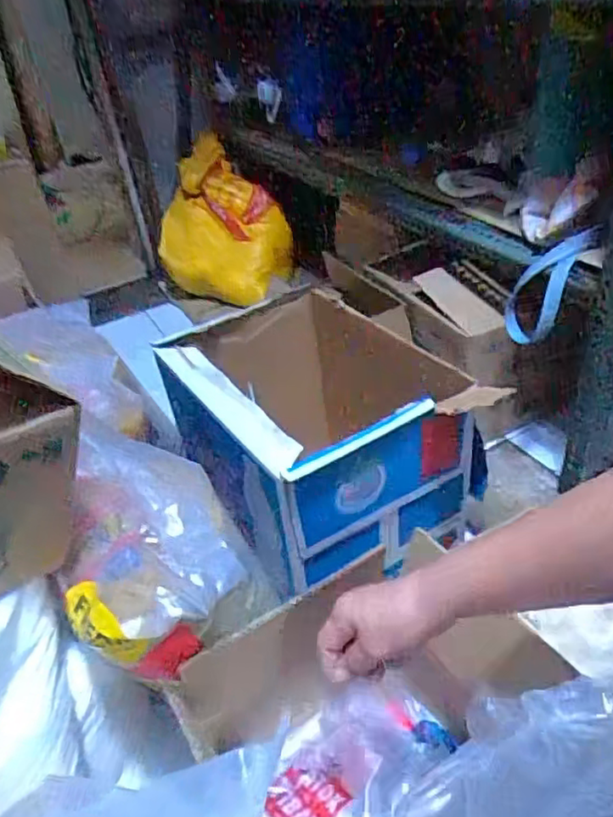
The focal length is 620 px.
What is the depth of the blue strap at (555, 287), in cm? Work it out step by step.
Opposite edges: (585, 229), (520, 345)
True size ≈ 19.4 cm
Size in the image = √((585 - 520)² + (345 - 229)²) = 133 px
Depth = focal length · true size / size in the image = 620 · 19.4 / 133 = 90.4 cm
